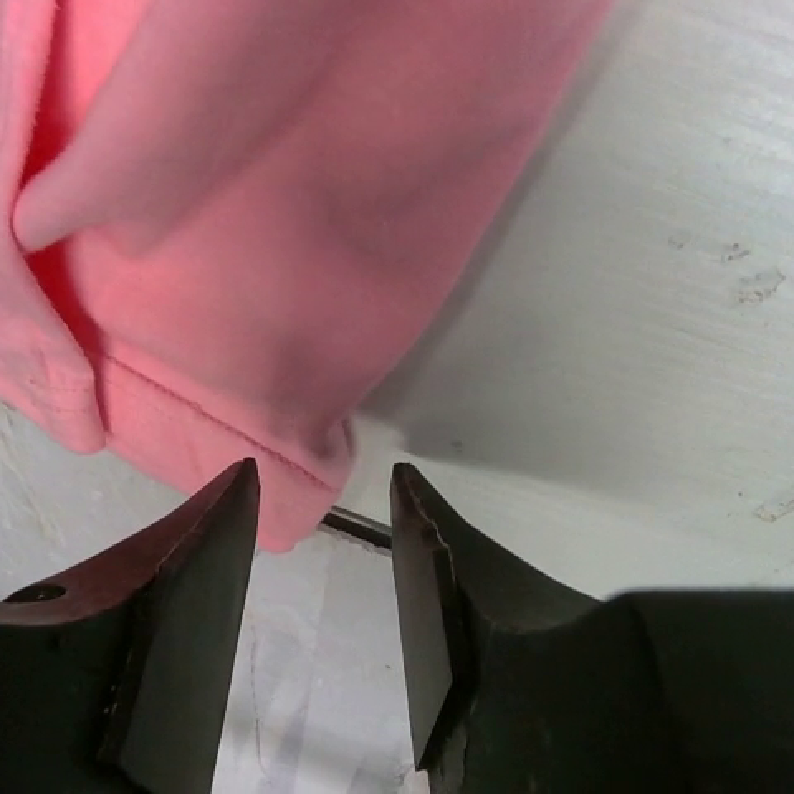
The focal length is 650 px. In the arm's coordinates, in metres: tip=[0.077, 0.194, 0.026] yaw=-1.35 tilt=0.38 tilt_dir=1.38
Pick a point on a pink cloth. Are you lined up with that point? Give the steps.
Pink cloth: pixel (172, 222)
Where the gripper would land: (338, 450)
Offset right in the image ≈ -0.031 m
Offset up in the image ≈ 0.056 m
Image right, in the arm's axes = (cos(yaw), sin(yaw)) = (cos(-1.35), sin(-1.35)) = (0.219, -0.976)
Image up, in the arm's axes = (-sin(yaw), cos(yaw)) = (0.976, 0.219)
Move = offset right × image right + offset up × image up = -0.031 × (0.219, -0.976) + 0.056 × (0.976, 0.219) = (0.048, 0.043) m
Goal = tip + move = (0.077, 0.194) + (0.048, 0.043) = (0.125, 0.237) m
Length of the move = √(0.048² + 0.043²) = 0.064 m
Lined up (within 0.02 m)? 0.064 ≥ 0.02, so no
